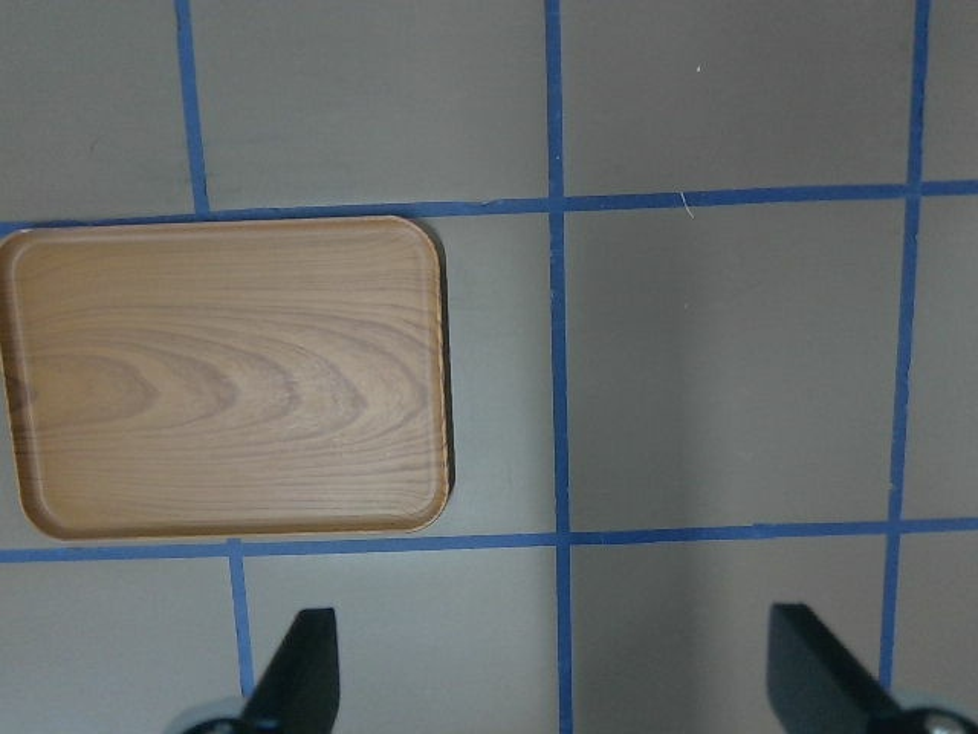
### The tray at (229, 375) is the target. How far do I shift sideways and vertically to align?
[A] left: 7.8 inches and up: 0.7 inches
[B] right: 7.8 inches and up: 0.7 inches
A

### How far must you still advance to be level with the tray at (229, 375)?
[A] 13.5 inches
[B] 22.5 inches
A

